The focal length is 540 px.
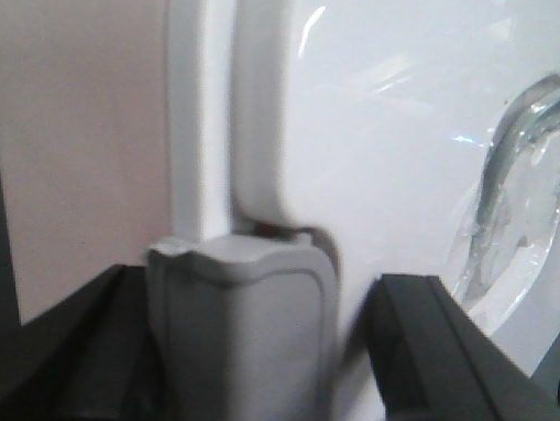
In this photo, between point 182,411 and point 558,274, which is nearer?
point 182,411

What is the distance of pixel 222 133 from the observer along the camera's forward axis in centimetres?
8.8

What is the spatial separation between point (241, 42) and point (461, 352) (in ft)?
0.192

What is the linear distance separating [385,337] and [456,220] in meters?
0.072

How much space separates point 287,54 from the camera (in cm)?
8.3

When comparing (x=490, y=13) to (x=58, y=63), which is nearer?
(x=58, y=63)

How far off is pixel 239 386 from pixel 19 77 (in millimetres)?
71

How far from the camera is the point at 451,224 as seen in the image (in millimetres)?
161

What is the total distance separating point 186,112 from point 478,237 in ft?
0.433

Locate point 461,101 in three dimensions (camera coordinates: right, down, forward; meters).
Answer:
(0.045, -0.027, 0.137)

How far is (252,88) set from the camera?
85 mm

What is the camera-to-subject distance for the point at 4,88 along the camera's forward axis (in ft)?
0.352

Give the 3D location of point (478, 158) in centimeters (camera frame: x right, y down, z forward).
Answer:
(5.8, -1.5, 16.1)

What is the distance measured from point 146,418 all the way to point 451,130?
0.318ft

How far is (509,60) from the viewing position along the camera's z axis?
0.153 meters

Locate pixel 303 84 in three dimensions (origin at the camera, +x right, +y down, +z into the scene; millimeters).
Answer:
(4, -20, 87)

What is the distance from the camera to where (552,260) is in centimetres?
31.0

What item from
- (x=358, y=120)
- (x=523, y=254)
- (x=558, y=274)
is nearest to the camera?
(x=358, y=120)

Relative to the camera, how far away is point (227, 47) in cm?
8.3

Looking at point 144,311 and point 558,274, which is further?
point 558,274

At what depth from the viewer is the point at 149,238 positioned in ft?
0.327

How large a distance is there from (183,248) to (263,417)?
0.108ft

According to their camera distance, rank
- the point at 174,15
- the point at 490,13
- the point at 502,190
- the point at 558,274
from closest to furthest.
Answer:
1. the point at 174,15
2. the point at 490,13
3. the point at 502,190
4. the point at 558,274
